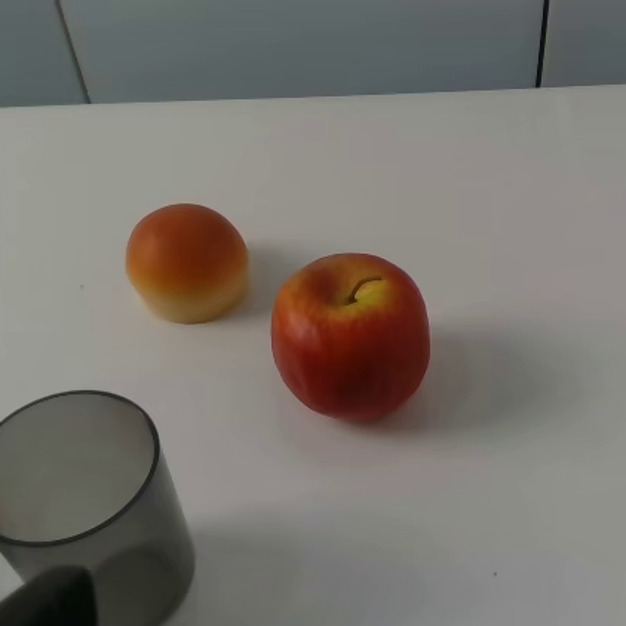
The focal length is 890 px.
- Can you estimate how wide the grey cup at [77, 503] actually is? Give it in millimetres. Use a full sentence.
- The physical width of the grey cup at [77, 503] comes out to 68 mm.
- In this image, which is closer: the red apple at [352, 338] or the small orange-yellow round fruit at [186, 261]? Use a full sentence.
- Between the red apple at [352, 338] and the small orange-yellow round fruit at [186, 261], the one that comes first in depth is the red apple.
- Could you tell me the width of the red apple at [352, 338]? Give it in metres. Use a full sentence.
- The breadth of the red apple at [352, 338] is about 0.076 m.
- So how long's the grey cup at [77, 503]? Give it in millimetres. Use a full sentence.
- Measured end to end, the grey cup at [77, 503] is approximately 110 mm.
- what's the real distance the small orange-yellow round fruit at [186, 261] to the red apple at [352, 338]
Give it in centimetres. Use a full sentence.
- In the real scene, the small orange-yellow round fruit at [186, 261] and the red apple at [352, 338] are separated by 12.5 cm, point to point.
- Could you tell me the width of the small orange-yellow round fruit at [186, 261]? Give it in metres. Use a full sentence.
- The breadth of the small orange-yellow round fruit at [186, 261] is about 0.067 m.
